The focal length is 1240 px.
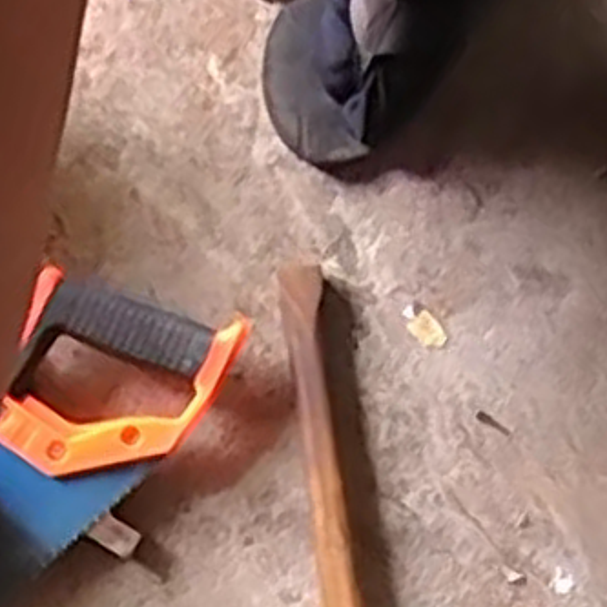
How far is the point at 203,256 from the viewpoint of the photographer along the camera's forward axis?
2.482ft

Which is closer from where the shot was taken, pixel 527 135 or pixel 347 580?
pixel 347 580

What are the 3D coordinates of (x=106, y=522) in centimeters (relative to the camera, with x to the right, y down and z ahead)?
(-11.2, 12.4, 70.1)

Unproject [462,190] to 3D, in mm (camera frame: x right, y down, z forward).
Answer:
(97, -69, 757)

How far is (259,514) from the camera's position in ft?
2.338

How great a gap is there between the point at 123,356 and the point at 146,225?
0.267 ft

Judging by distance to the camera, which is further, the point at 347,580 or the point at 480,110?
the point at 480,110

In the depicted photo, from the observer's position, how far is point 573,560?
68.3 cm

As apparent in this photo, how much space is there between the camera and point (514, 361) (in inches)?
28.45

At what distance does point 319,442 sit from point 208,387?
71 mm

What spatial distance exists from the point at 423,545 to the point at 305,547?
0.068 meters

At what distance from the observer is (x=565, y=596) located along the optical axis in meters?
0.679

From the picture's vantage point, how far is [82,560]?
70.2cm

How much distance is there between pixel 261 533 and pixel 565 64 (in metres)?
0.342

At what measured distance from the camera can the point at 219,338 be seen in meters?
0.702

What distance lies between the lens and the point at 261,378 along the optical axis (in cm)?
73.2

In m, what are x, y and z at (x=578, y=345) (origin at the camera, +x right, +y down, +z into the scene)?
(0.162, 0.024, 0.721)

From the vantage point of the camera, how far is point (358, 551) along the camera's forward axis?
27.55 inches

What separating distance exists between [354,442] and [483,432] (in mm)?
76

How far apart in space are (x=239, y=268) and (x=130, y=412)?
0.109 m
